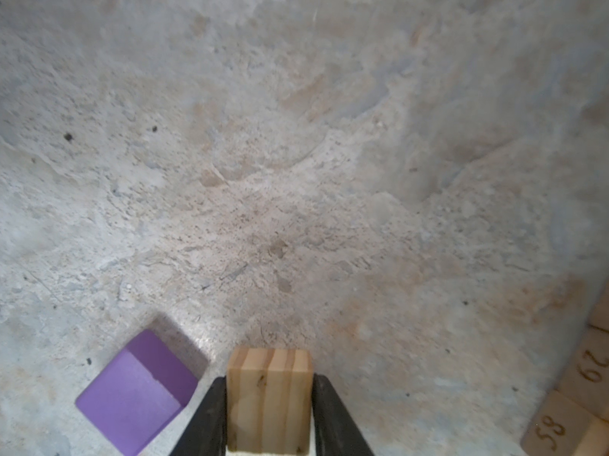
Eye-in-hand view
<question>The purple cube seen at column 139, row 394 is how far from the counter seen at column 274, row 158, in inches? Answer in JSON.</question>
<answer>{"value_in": 3.6}</answer>
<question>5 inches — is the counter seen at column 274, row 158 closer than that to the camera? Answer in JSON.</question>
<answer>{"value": true}</answer>
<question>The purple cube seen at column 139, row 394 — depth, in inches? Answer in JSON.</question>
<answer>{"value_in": 3.1}</answer>
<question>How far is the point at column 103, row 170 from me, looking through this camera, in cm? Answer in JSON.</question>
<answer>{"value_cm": 9.0}</answer>
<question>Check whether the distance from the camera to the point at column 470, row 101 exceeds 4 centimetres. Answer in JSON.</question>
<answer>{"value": true}</answer>
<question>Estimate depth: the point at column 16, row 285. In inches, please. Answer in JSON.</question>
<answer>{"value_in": 3.5}</answer>
